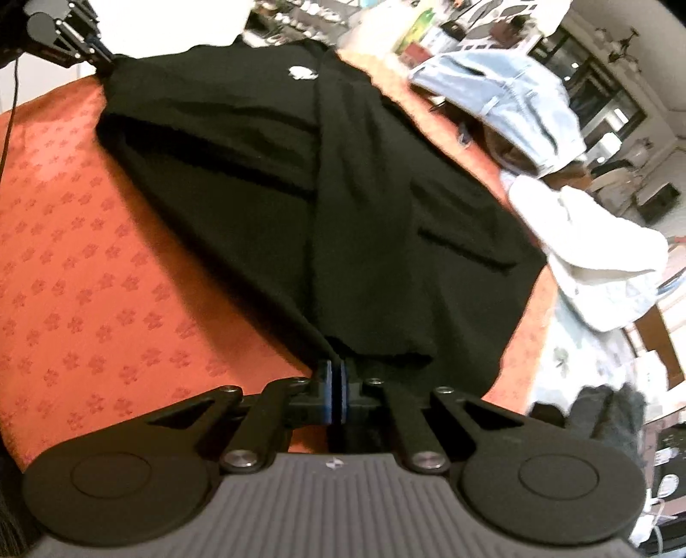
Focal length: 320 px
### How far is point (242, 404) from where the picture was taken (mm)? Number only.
84

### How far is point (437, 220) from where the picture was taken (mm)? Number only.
343

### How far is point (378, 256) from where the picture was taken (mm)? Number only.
266

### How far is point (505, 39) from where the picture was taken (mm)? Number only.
1607

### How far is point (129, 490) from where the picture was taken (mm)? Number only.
40

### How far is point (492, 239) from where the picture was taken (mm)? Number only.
375

